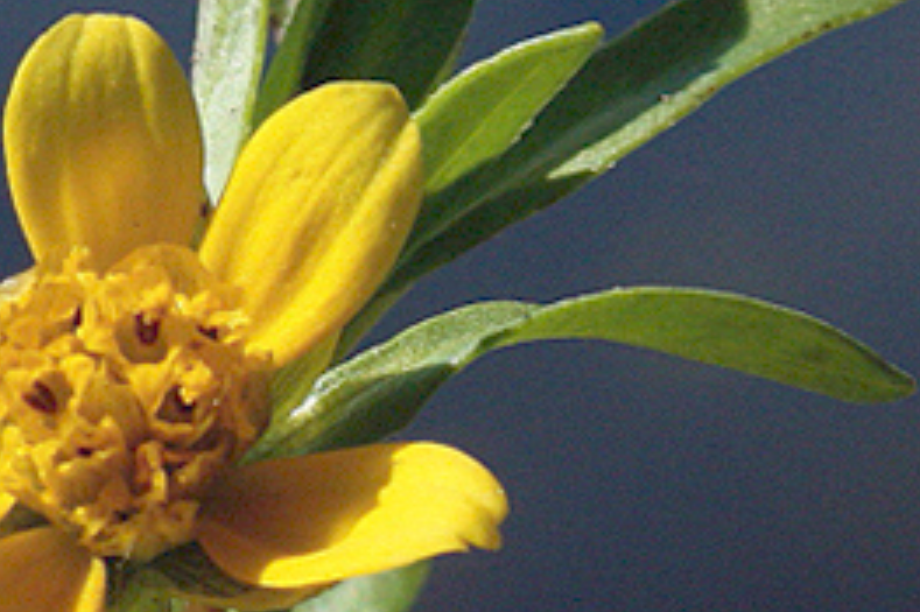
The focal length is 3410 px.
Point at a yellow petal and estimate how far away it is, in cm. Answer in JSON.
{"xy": [348, 515], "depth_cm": 12.9}
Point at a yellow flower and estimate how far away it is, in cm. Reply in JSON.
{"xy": [138, 379], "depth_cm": 13.4}
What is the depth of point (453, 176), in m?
0.14
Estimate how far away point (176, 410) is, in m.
0.13
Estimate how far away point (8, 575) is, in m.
0.13
